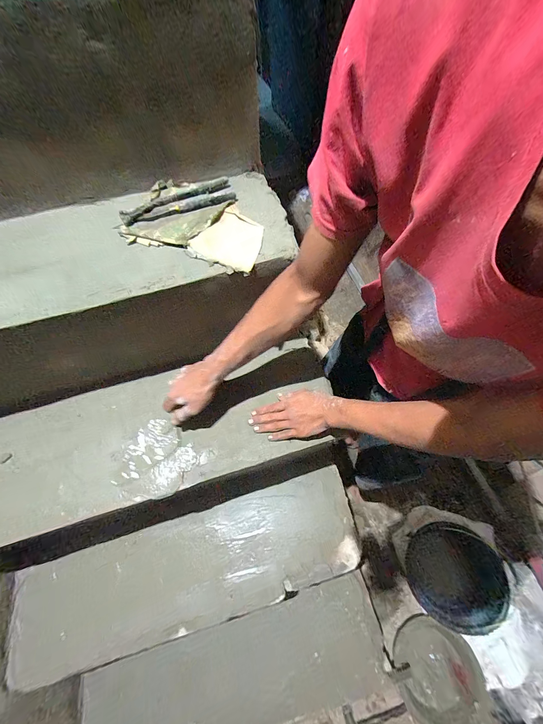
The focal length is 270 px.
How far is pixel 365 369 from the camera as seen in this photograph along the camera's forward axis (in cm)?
64.9

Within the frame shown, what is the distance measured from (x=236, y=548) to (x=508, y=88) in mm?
867

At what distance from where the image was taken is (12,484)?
0.551 meters

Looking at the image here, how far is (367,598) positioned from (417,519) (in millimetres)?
441

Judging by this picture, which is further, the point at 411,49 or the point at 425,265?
the point at 425,265

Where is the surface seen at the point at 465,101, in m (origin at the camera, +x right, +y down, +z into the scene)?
(0.128, -0.171, 0.175)

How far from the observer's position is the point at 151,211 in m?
0.518

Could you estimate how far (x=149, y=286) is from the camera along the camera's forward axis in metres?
0.449

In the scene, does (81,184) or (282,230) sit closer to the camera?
(282,230)

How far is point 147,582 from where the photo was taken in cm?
65.6

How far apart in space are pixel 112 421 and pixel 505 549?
147.5 centimetres

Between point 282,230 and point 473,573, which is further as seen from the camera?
point 473,573

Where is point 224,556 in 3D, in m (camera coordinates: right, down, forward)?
(-0.120, 0.497, 0.680)

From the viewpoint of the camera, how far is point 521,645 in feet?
3.083

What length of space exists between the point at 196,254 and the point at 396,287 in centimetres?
33.4

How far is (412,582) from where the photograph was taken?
1.012 m

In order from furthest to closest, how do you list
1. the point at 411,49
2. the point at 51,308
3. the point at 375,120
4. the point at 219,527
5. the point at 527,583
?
the point at 527,583 > the point at 219,527 > the point at 51,308 > the point at 375,120 > the point at 411,49

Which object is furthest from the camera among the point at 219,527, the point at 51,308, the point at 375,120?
the point at 219,527

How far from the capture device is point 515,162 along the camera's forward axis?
16.8 centimetres

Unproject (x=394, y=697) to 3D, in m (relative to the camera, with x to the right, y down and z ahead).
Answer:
(0.421, 1.146, 0.906)

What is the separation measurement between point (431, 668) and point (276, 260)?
1.376m

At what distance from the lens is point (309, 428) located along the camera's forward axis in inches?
21.29

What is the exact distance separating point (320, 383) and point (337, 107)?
0.508 m
